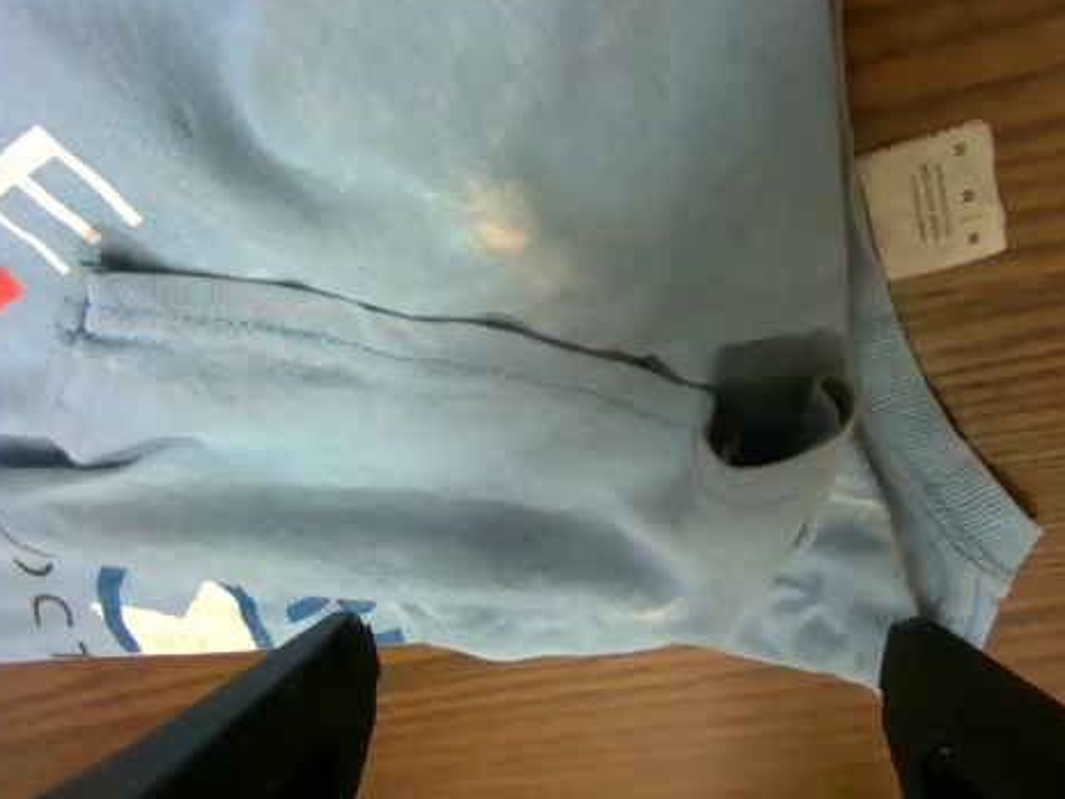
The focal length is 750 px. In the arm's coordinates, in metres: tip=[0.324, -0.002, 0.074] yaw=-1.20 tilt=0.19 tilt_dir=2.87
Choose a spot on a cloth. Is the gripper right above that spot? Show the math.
Cloth: pixel (441, 363)
Going straight down, the gripper lands at: (665, 377)
Offset right in the picture ≈ -0.047 m
Offset up in the picture ≈ -0.001 m
Picture right, in the arm's axes = (cos(yaw), sin(yaw)) = (cos(-1.20), sin(-1.20)) = (0.362, -0.932)
Picture up, in the arm's axes = (-sin(yaw), cos(yaw)) = (0.932, 0.362)
Move = offset right × picture right + offset up × picture up = -0.047 × (0.362, -0.932) + (-0.001) × (0.932, 0.362) = (-0.018, 0.043) m
New position = tip + move = (0.324, -0.002) + (-0.018, 0.043) = (0.306, 0.041) m
Distance to move = √((-0.018)² + 0.043²) = 0.047 m
Lined up (within 0.02 m)? 0.047 ≥ 0.02, so no
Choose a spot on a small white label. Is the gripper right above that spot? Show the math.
Small white label: pixel (933, 198)
Going straight down, the gripper lands at: (665, 377)
Offset right in the picture ≈ 0.048 m
Offset up in the picture ≈ 0.035 m
Picture right, in the arm's axes = (cos(yaw), sin(yaw)) = (cos(-1.20), sin(-1.20)) = (0.362, -0.932)
Picture up, in the arm's axes = (-sin(yaw), cos(yaw)) = (0.932, 0.362)
Move = offset right × picture right + offset up × picture up = 0.048 × (0.362, -0.932) + 0.035 × (0.932, 0.362) = (0.050, -0.032) m
New position = tip + move = (0.324, -0.002) + (0.050, -0.032) = (0.374, -0.034) m
Distance to move = √(0.050² + (-0.032)²) = 0.059 m
Lined up (within 0.02 m)? 0.059 ≥ 0.02, so no
